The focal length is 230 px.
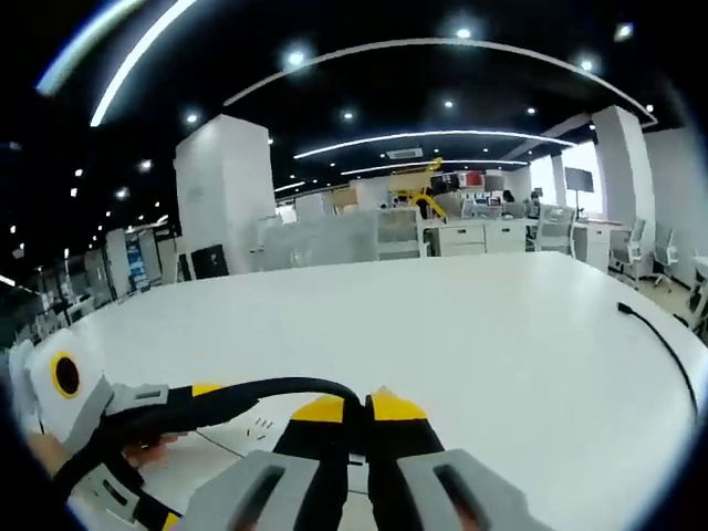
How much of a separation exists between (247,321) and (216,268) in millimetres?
2294

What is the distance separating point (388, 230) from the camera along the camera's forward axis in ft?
6.489

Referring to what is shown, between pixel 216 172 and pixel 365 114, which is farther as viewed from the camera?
pixel 365 114

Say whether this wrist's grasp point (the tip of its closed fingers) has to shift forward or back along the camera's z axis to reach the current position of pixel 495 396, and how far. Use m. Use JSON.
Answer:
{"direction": "forward", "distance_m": 0.021}

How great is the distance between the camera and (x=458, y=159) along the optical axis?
16.995ft

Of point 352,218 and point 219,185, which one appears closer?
point 352,218

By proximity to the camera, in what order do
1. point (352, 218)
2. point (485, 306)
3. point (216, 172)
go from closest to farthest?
point (485, 306)
point (352, 218)
point (216, 172)

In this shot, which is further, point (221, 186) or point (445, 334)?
point (221, 186)

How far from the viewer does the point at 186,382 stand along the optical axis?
212 millimetres

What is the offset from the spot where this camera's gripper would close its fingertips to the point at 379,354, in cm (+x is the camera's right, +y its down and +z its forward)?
(1.4, 2.5, 11.8)

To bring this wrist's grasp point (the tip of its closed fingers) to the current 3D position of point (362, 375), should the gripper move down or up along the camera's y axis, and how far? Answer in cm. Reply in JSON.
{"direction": "down", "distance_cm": 3.7}

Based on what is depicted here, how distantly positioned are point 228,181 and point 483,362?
2.937m

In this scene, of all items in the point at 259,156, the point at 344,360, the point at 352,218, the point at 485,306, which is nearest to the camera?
the point at 344,360

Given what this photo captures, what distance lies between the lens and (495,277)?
16.51 inches

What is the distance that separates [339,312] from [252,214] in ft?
9.388

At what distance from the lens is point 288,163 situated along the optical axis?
5.002 meters

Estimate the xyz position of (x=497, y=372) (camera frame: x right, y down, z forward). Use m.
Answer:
(0.129, 0.084, 0.175)

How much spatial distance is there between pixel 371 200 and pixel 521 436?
582.7 cm

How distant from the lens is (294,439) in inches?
2.90

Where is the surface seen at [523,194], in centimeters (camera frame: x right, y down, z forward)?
(487.8, -253.3, 520.8)

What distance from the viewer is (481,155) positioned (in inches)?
198.11

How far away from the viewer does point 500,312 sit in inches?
10.96

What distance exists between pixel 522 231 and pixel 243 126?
346.0cm

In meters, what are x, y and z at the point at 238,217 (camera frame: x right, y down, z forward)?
(-1.426, -0.765, 2.494)

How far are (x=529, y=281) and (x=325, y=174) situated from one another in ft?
18.263

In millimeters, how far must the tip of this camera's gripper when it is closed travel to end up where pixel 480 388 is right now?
105

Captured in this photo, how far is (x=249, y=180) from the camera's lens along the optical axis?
2.630 meters
